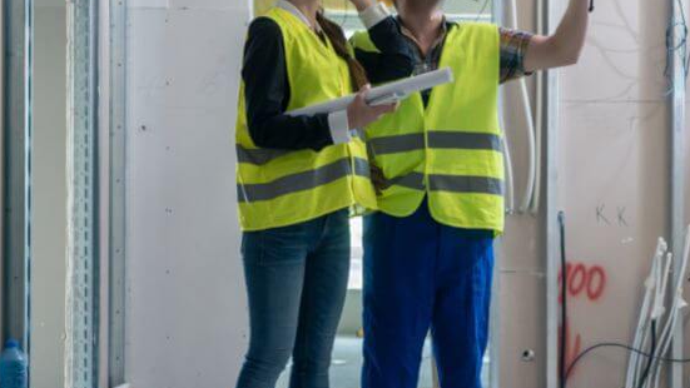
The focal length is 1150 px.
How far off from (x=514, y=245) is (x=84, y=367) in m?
1.56

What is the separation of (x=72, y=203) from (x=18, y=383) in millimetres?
965

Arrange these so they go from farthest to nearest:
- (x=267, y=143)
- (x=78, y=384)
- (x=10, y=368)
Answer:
(x=78, y=384)
(x=10, y=368)
(x=267, y=143)

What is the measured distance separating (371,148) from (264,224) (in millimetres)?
415

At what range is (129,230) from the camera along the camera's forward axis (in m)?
4.07

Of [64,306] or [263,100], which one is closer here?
[263,100]

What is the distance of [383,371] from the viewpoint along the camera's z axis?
8.40 feet

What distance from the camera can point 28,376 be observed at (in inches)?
110

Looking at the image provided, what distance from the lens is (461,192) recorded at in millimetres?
2531

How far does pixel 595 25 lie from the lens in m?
4.19

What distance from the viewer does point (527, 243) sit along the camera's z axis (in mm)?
4157

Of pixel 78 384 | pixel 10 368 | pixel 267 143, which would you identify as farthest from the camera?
pixel 78 384

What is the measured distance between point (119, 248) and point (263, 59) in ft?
5.97

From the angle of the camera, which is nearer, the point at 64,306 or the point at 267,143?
the point at 267,143

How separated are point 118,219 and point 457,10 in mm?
4370

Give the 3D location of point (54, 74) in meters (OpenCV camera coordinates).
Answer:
(-0.98, -0.40, 3.94)

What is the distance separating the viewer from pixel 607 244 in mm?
4162

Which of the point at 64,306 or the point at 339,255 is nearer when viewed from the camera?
the point at 339,255

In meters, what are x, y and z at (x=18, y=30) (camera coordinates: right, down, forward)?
(-0.78, -0.39, 2.81)

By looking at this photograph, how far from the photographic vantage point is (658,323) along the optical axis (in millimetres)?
4131

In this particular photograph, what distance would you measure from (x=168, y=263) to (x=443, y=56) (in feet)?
5.81

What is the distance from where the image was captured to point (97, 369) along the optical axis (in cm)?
368

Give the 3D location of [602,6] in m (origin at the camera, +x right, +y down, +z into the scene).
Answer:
(0.95, -0.69, 4.19)
